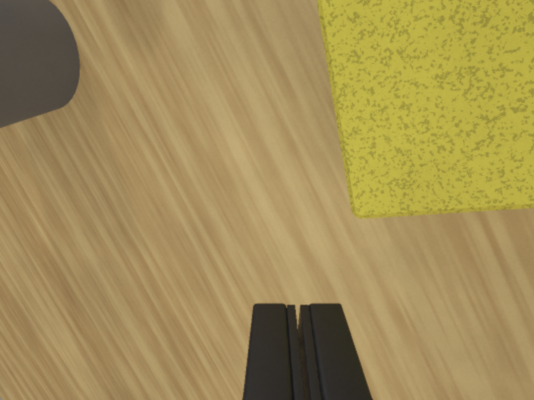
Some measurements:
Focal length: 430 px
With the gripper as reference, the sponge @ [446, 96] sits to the right.
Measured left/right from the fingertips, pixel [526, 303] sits 3.7 inches right.
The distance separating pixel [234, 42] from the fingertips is 4.8 inches.
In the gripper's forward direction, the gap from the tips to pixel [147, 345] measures 4.0 inches.
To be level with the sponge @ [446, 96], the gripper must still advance 1.7 inches.
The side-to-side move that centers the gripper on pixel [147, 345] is 3.1 inches left.
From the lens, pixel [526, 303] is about 6.4 inches away.
